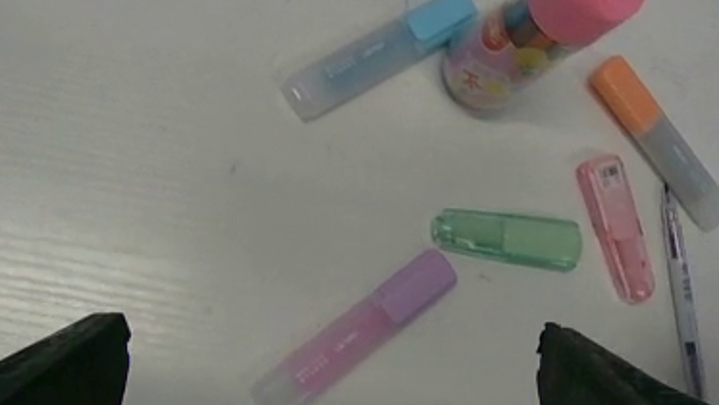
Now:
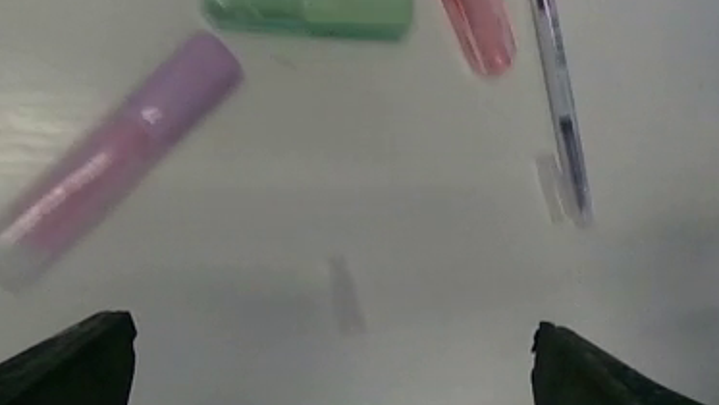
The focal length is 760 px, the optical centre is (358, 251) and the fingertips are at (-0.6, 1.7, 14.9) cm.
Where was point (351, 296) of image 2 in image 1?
out of view
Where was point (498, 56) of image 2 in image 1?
[641, 290]
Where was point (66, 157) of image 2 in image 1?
[328, 328]
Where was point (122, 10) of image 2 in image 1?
[379, 229]
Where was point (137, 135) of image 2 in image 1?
[379, 317]
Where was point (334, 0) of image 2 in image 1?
[525, 237]
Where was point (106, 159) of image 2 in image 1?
[355, 332]
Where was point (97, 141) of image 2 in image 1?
[351, 319]
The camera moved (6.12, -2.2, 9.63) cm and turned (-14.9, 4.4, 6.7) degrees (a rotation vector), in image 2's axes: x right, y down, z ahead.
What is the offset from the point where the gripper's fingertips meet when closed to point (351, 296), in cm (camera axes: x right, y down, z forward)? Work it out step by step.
In image 1: out of view, so can't triangulate
Estimated depth ≈ 32.1 cm
Right of the camera = (x - centre x) · depth / focal length = (351 - 358) · 32.1 / 760 = -0.3 cm
Down from the camera = (y - centre y) · depth / focal length = (296 - 251) · 32.1 / 760 = 1.9 cm
From the fingertips = (right, down, depth) - fingertips = (-0.3, 1.9, 32.1) - (-0.6, 1.7, 14.9) = (0.3, 0.2, 17.2) cm
Would closing now pinch that exact spot? no
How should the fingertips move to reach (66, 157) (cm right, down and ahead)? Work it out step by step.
In image 1: (328, 328)
Lens distortion: small
Without the rotation = (328, 328) rotated by (14.9, -4.4, -6.7) degrees = (266, 136)
Disparity in x = 266 - 66 = 200 px
Pixels from centre = 266 - 358 = -92 px
Depth = (focal length · move right - pixels from centre · move ahead) / disparity = (760 · 6.12 - (-92) · 9.63) / 200 = (4651.2 - (-885.96)) / 200 = 5537.16 / 200 = 27.7 cm
Right of the camera = (x - centre x) · depth / focal length = (66 - 358) · 27.7 / 760 = -10.6 cm
Down from the camera = (y - centre y) · depth / focal length = (157 - 251) · 27.7 / 760 = -3.4 cm
From the fingertips = (right, down, depth) - fingertips = (-10.6, -3.4, 27.7) - (-0.6, 1.7, 14.9) = (-10.0, -5.1, 12.8) cm
Would closing now pinch that exact spot? no
